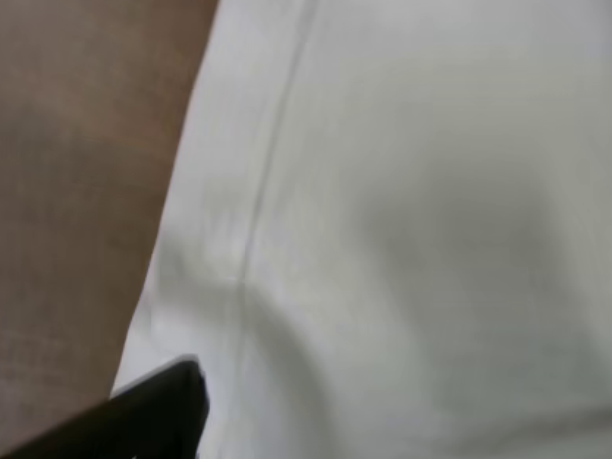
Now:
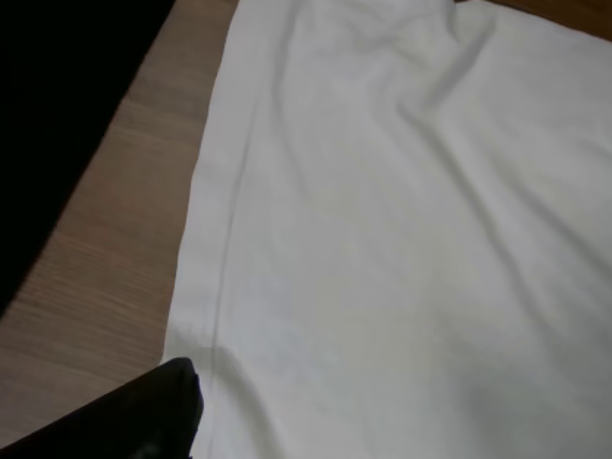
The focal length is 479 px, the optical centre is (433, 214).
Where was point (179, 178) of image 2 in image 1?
out of view
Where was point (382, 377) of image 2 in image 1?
[271, 105]
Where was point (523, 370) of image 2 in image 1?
[523, 117]
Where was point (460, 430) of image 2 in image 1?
[414, 215]
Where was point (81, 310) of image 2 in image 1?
out of view
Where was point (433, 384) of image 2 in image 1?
[370, 128]
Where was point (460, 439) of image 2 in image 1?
[414, 230]
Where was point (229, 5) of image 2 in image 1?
out of view
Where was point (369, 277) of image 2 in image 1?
out of view
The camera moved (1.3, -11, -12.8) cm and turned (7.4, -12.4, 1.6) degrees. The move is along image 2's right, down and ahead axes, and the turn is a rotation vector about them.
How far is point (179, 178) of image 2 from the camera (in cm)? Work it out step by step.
Same point in image 1: out of view, so can't triangulate
Depth ≈ 27.2 cm
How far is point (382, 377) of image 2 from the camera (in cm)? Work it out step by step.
Same point in image 1: (271, 105)
Lens distortion: small
Corrected for the turn = (271, 105) rotated by (-7.4, 12.4, -1.6) degrees = (380, 175)
Disparity in y = 175 - 377 = -202 px
Pixels from centre = 175 - 214 = -39 px
Depth = (focal length × move down - pixels from centre × move ahead) / disparity = (479 × (-11) - (-39) × (-12.8)) / (-202) = (-5269 - 499.2) / (-202) = -5768.2 / (-202) = 28.6 cm
